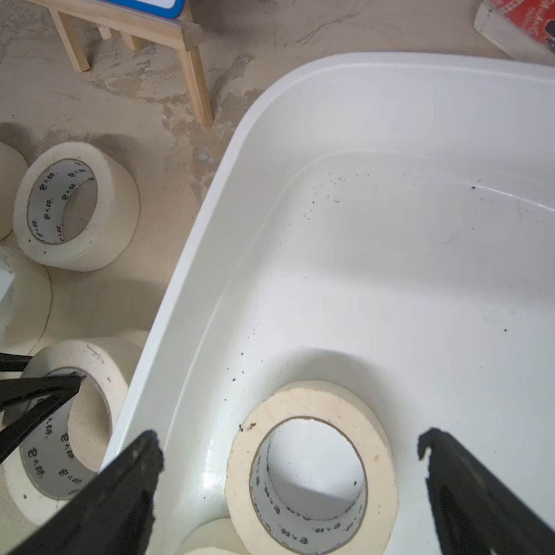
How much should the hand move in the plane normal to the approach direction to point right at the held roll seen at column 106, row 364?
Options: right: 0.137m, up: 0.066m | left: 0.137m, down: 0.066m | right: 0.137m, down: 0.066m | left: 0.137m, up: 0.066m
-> left: 0.137m, down: 0.066m
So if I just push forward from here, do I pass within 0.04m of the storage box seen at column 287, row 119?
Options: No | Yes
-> No
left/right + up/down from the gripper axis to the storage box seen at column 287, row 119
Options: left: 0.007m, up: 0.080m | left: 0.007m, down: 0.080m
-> left: 0.007m, up: 0.080m
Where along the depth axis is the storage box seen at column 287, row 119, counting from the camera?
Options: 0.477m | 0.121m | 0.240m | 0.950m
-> 0.240m
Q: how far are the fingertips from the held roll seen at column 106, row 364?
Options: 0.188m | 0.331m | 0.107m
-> 0.188m
